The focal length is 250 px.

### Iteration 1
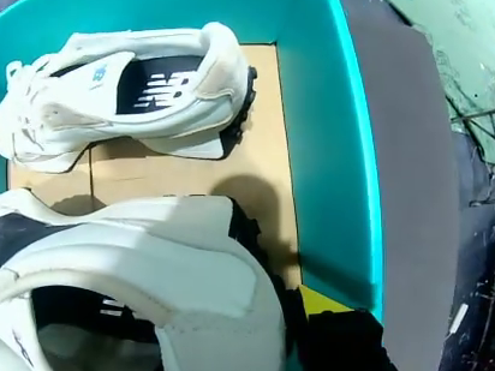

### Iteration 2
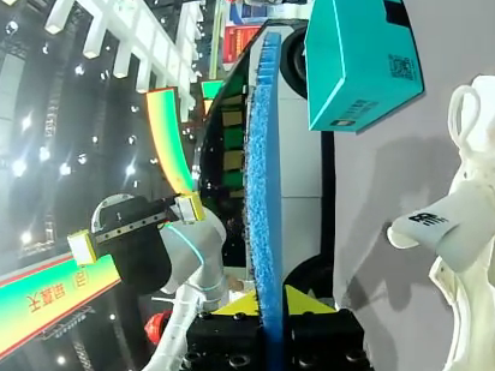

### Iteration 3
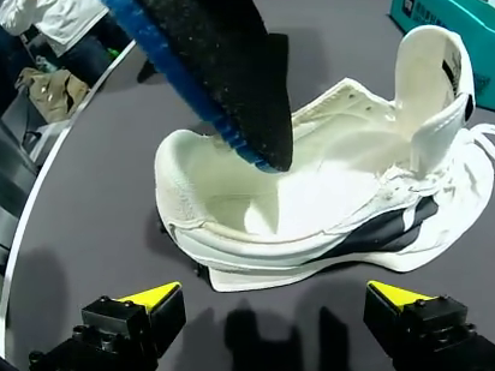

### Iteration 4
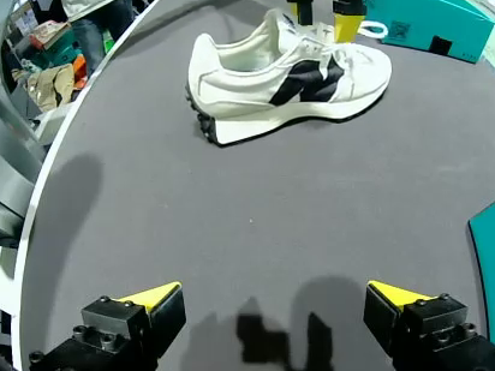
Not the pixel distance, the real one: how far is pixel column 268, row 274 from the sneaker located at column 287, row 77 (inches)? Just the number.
7.8
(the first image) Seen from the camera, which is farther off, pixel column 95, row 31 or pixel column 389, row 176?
pixel column 389, row 176
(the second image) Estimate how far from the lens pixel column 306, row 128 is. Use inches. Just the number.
101.9
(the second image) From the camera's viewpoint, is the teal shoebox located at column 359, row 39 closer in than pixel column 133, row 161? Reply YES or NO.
YES
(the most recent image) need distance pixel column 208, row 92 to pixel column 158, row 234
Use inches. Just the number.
6.3
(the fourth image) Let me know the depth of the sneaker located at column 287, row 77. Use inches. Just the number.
9.8
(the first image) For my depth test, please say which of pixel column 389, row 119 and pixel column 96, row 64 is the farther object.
pixel column 389, row 119
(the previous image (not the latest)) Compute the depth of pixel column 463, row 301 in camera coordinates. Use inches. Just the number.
5.8
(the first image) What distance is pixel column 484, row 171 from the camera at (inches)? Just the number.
48.7
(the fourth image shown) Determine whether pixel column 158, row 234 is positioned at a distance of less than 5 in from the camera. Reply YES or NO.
NO
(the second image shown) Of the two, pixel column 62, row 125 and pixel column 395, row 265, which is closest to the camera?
pixel column 395, row 265
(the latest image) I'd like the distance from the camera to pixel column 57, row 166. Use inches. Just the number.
13.7
